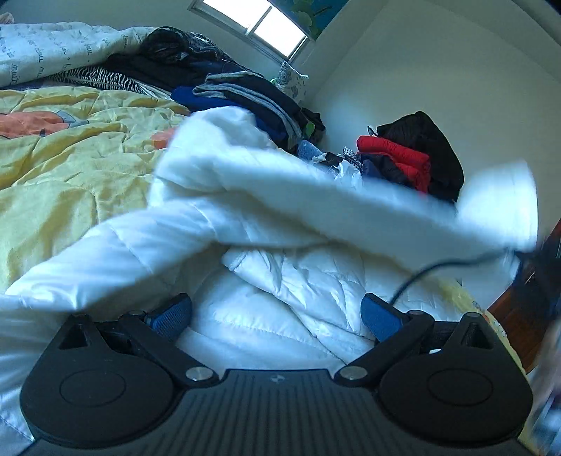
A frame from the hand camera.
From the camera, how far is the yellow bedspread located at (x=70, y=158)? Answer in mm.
Maybe 174 mm.

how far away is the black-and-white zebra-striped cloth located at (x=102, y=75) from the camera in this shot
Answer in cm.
About 42.1 cm from the camera.

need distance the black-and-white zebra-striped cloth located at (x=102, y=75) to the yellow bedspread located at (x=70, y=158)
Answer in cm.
44.1 cm

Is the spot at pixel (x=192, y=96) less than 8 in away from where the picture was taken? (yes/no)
no

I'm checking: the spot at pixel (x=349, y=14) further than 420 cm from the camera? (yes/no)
no

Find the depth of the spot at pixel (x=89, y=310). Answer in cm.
8.4 cm from the camera.

